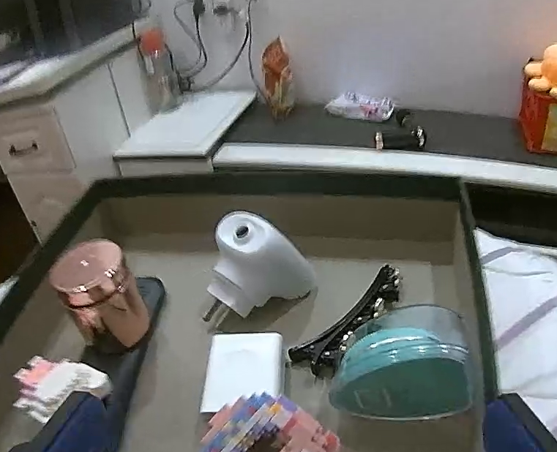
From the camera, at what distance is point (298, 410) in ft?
0.60

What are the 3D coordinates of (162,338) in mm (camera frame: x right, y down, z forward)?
(-75, 71, 277)

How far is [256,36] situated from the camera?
1285 millimetres

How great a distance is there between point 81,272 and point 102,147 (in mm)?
1036

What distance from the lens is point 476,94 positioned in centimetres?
119.4

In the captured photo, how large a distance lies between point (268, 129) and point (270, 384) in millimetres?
1081

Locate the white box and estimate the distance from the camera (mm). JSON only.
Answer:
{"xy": [243, 370], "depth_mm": 223}

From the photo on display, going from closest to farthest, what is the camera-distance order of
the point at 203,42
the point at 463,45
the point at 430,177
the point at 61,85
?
1. the point at 430,177
2. the point at 61,85
3. the point at 463,45
4. the point at 203,42

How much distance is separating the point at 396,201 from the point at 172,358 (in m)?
0.18

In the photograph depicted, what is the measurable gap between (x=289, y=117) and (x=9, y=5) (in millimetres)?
1060

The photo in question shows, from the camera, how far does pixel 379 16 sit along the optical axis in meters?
1.15

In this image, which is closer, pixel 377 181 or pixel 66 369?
pixel 66 369

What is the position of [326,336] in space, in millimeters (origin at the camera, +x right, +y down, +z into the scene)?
(27, 62, 248)

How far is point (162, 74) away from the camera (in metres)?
1.31

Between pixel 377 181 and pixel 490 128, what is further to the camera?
pixel 490 128

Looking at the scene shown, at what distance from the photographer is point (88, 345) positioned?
259 mm

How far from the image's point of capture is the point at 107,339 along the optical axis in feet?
0.81

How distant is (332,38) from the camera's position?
4.025ft

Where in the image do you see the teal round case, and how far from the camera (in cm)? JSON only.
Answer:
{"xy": [399, 372], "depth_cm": 18.8}
